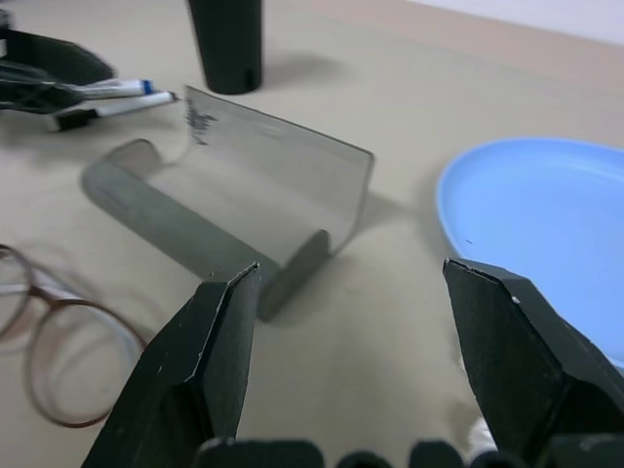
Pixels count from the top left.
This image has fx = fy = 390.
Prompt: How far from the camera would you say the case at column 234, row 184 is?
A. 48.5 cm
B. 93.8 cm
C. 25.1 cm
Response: C

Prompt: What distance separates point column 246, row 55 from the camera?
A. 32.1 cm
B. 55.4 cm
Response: A

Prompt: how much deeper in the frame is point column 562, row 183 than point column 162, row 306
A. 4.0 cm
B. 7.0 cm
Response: B

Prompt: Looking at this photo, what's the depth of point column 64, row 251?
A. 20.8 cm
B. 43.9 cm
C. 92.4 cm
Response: A

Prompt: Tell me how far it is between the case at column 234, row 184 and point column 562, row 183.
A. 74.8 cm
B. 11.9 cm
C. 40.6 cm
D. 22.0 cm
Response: D

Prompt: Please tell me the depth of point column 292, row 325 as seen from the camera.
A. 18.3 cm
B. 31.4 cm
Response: A

